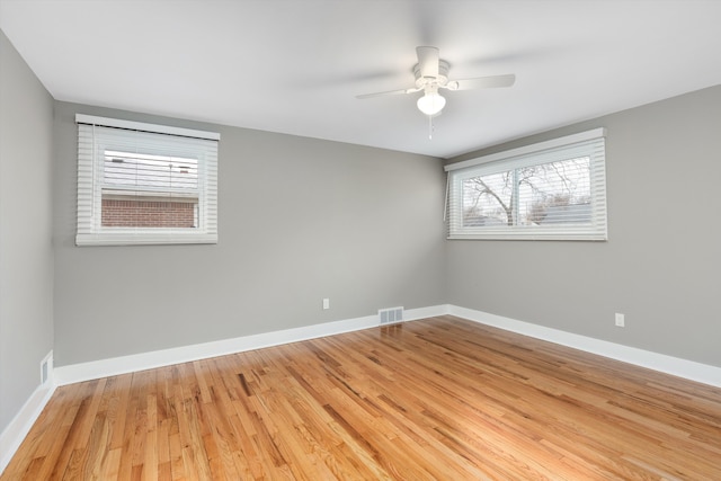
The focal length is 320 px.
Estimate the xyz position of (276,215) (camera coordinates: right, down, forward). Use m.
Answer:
(-0.93, -0.28, 3.60)

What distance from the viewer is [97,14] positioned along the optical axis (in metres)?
1.68

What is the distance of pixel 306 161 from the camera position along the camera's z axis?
3.78 m

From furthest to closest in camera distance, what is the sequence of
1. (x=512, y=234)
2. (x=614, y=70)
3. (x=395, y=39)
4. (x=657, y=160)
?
(x=512, y=234), (x=657, y=160), (x=614, y=70), (x=395, y=39)

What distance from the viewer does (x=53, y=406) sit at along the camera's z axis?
229cm

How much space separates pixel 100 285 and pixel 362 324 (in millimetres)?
2707

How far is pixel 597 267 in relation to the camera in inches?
128

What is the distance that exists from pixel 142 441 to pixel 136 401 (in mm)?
573

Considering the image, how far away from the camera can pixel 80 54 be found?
205cm

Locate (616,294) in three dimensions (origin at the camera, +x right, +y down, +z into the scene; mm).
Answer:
(2459, 519, 3113)

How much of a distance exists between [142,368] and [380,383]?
7.00 ft

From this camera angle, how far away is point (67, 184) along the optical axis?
2.69m

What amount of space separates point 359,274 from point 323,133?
1.75m

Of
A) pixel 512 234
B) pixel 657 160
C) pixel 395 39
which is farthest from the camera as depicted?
pixel 512 234

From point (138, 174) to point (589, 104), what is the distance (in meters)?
4.11

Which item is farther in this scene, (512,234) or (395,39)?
(512,234)

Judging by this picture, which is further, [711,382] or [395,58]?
[711,382]

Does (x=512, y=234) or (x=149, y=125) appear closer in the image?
(x=149, y=125)

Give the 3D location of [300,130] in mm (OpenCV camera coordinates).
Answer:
(-658, -1206, 3545)

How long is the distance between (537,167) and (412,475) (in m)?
3.50

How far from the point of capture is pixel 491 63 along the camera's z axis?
2.20 meters

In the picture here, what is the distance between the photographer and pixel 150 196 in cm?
298

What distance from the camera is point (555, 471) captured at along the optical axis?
1626 mm
